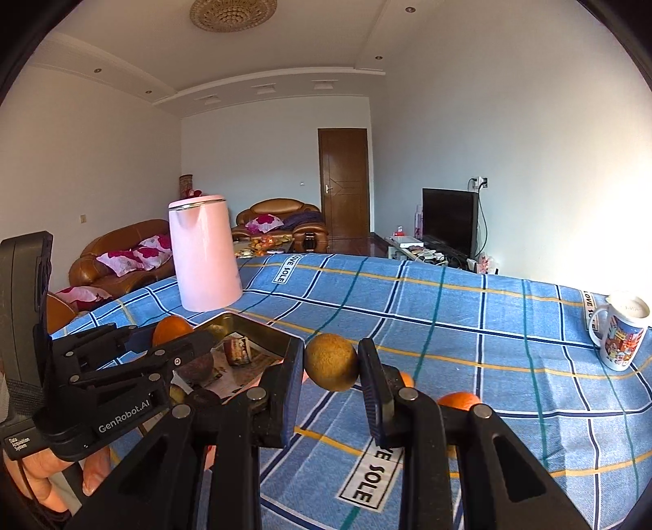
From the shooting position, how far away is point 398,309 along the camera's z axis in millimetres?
391

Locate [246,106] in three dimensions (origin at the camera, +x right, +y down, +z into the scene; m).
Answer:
(-1.469, -3.095, 3.483)

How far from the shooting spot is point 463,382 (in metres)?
0.240

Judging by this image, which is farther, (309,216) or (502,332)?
(309,216)

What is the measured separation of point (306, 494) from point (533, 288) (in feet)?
1.452

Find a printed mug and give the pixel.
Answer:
(622, 332)

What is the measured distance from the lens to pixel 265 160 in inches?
152.22

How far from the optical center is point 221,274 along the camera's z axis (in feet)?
1.468

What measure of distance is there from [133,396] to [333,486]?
15.5 centimetres

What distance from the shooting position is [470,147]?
4.701 feet

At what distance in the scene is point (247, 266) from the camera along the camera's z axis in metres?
0.590

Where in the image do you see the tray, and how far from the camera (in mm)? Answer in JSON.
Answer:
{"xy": [261, 326], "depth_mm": 306}

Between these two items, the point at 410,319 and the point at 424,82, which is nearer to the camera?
the point at 410,319

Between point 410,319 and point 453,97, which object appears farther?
point 453,97

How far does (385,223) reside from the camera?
3.833 meters

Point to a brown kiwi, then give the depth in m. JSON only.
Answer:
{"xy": [331, 362], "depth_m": 0.105}

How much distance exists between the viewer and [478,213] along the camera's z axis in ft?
4.767

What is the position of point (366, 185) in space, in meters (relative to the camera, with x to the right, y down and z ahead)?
(0.670, -1.725, 4.264)

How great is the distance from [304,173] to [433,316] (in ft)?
13.747

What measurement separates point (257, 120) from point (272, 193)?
4.607 feet
